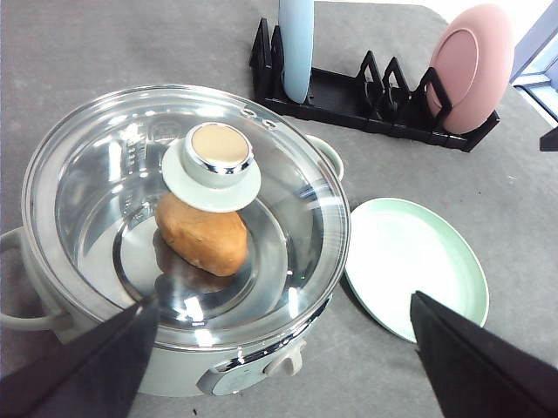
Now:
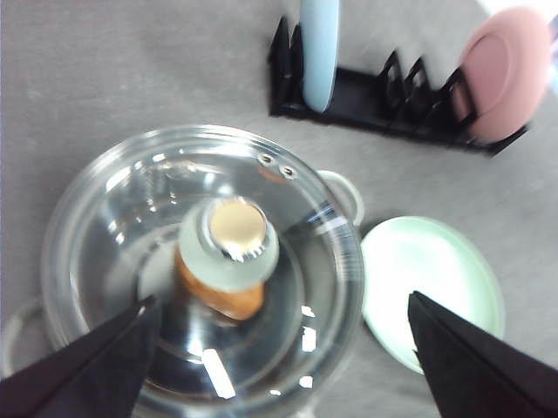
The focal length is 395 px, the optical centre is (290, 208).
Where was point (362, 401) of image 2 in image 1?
[353, 373]
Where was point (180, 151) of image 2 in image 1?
[166, 109]
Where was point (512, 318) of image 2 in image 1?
[500, 296]
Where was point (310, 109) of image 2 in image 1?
[291, 100]
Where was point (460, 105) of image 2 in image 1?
[435, 102]
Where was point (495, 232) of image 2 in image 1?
[477, 217]
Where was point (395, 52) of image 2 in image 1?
[370, 52]
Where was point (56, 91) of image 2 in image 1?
[42, 81]
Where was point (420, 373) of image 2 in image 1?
[412, 346]
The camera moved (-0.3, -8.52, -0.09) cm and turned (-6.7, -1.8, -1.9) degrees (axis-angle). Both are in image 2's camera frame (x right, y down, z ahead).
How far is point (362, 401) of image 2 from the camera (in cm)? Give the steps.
Same point in image 1: (353, 373)
Lens distortion: small
With the camera's turn undone = (353, 373) rotated by (6.7, 1.8, 1.9) degrees = (358, 324)
Disparity in y = 324 − 401 = -77 px
Pixels from centre = 324 − 208 = 116 px
Depth = (focal length × move down − pixels from centre × move ahead) ÷ disparity = (395 × (-8.52) − 116 × (-0.09)) ÷ (-77) = (-3365.4 − (-10.44)) ÷ (-77) = -3354.96 ÷ (-77) = 43.6 cm
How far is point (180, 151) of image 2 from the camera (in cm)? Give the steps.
Same point in image 1: (166, 109)
Lens distortion: small
With the camera's turn undone = (166, 109) rotated by (6.7, 1.8, 1.9) degrees = (179, 55)
Disparity in y = 55 − 151 = -96 px
Pixels from centre = 55 − 208 = -153 px
Depth = (focal length × move down − pixels from centre × move ahead) ÷ disparity = (395 × (-8.52) − (-153) × (-0.09)) ÷ (-96) = (-3365.4 − 13.77) ÷ (-96) = -3379.17 ÷ (-96) = 35.2 cm
